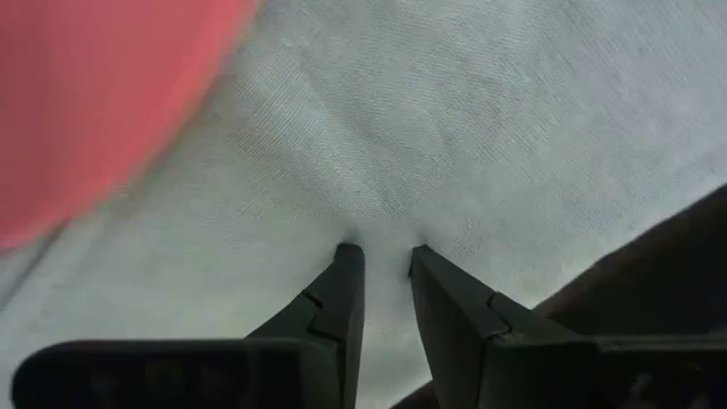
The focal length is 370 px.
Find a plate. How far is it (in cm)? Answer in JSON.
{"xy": [103, 103], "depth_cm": 8.5}
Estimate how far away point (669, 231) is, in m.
0.102
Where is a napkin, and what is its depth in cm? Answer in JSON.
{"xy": [454, 126], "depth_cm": 8.9}
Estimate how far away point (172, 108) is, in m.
0.087
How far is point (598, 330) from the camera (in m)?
0.114
